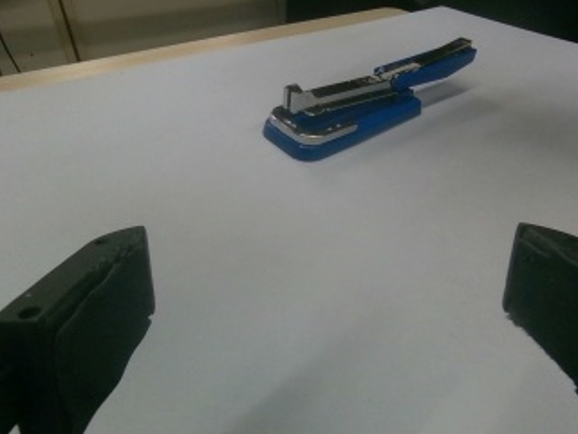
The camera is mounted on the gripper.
- camera range to the surface at (179, 38): 60 in
- the surface at (98, 257) range from camera: 3 in
- Euclidean distance the surface at (205, 337) to the surface at (306, 322): 2 in
- true distance the surface at (461, 398) to the surface at (468, 181): 6 in
- the surface at (461, 398) vs the surface at (468, 181) closest: the surface at (461, 398)
- depth reading for the surface at (205, 337): 7 in
- camera range to the surface at (470, 295): 7 in
